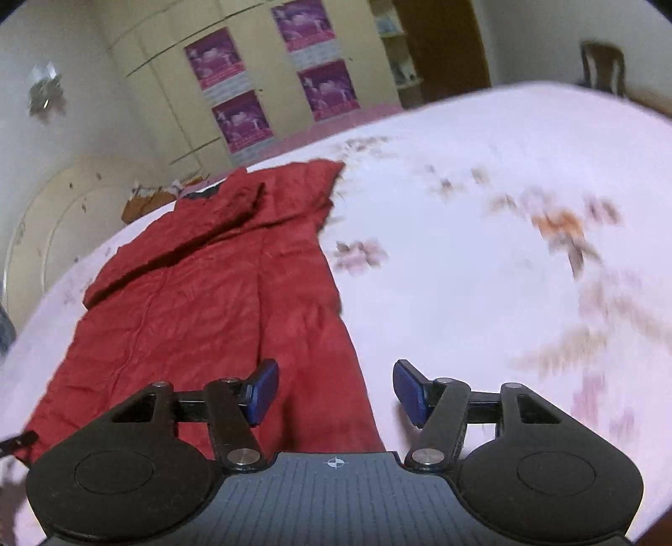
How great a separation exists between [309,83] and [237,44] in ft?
2.283

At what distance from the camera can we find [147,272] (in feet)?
1.320

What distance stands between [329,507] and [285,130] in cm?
276.9

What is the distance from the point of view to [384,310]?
233 mm

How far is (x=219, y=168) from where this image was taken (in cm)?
253.6

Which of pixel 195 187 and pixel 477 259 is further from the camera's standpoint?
pixel 195 187

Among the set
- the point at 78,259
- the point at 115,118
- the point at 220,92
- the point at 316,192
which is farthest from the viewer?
the point at 220,92

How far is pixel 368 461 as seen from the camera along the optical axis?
0.200 ft

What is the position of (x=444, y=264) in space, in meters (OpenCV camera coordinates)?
(0.087, -0.021, 0.243)

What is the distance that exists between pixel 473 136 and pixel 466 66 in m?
3.098

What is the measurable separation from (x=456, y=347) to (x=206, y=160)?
2857 millimetres

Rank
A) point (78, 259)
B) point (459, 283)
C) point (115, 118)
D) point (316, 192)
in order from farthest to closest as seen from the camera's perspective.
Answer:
point (115, 118), point (78, 259), point (316, 192), point (459, 283)

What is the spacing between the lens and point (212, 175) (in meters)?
2.566

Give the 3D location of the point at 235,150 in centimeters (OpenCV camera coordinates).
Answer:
(-87.3, -121.9, 245.7)

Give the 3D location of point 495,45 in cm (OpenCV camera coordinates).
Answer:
(163.2, -251.8, 219.0)

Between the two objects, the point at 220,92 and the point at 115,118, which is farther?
the point at 220,92

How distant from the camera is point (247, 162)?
8.336 ft

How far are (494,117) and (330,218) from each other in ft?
1.322

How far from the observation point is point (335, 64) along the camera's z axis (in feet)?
6.775

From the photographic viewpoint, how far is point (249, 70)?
6.599 ft

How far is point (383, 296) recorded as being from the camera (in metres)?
0.242

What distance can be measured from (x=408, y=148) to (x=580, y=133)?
299 mm

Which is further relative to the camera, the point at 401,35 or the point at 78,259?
the point at 401,35
